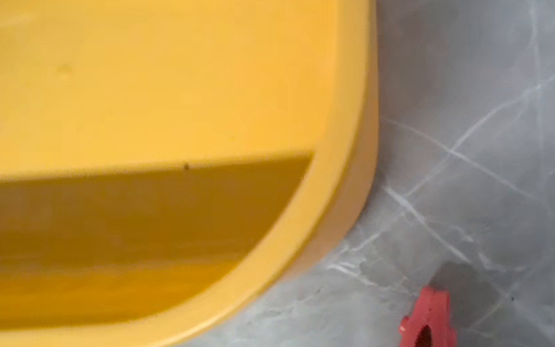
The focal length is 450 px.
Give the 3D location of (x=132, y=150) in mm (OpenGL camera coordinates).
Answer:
(-45, 6, -171)

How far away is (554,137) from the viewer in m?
0.121

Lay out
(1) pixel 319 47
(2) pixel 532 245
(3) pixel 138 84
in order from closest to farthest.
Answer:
(2) pixel 532 245 → (1) pixel 319 47 → (3) pixel 138 84

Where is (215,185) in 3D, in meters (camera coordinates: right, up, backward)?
(-0.018, -0.004, -0.157)

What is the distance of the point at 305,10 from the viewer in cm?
15.7

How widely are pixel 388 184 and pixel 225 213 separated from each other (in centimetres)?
5.3

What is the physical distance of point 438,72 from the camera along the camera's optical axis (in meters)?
0.139

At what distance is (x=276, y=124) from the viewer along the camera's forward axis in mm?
152

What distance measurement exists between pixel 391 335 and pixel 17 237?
0.131 metres

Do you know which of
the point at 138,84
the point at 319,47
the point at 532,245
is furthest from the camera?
the point at 138,84

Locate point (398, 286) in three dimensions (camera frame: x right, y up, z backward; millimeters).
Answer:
(37, -32, -131)

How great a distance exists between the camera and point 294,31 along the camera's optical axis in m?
0.157

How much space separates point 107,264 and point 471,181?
120 millimetres

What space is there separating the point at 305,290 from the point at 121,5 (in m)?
0.113

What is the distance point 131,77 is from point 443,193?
0.112 meters

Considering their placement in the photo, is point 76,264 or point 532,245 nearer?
point 532,245

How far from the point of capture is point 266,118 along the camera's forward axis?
154mm

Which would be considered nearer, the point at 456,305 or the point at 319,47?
the point at 456,305

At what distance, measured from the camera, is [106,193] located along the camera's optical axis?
171 millimetres

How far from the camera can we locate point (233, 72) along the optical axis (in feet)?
0.532

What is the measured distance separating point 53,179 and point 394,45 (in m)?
0.123

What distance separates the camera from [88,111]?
18.0cm
